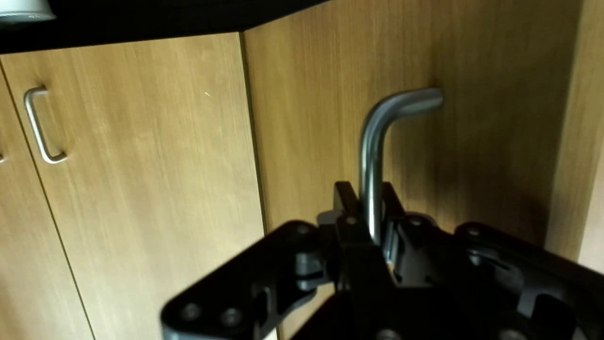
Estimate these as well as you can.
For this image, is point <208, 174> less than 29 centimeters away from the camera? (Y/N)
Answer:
N.
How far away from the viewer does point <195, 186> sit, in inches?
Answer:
About 19.4 inches.
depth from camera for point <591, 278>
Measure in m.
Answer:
About 0.097 meters.
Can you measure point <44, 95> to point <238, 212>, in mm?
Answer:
About 310 millimeters.
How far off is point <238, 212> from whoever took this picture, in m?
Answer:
About 0.500 meters.
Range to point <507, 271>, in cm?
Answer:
About 10.8 centimeters.
